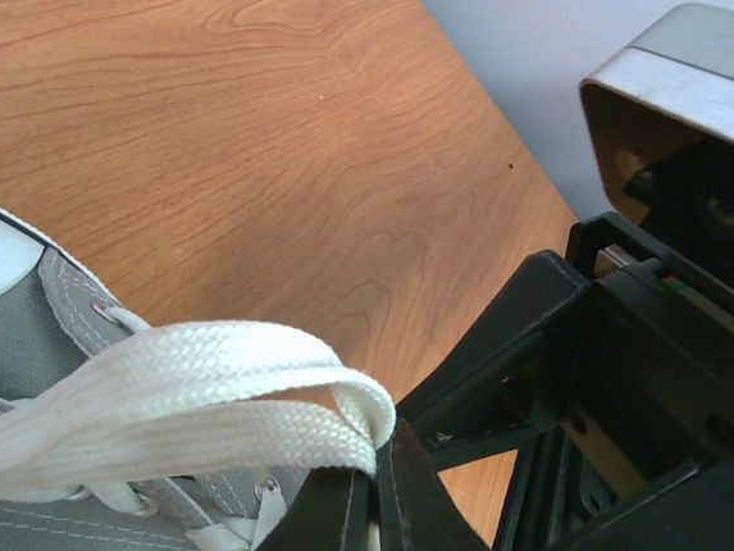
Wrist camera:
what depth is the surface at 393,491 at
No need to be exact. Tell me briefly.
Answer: 3 in from the camera.
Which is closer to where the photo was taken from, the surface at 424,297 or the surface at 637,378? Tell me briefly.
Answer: The surface at 637,378 is in front.
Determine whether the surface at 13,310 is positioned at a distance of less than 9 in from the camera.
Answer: Yes.
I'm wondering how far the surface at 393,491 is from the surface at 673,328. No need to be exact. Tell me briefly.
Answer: Around 3 in, point to point.
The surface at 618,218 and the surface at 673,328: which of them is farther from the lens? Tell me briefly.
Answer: The surface at 618,218.
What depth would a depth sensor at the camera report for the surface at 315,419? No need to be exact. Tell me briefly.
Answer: Around 3 in.
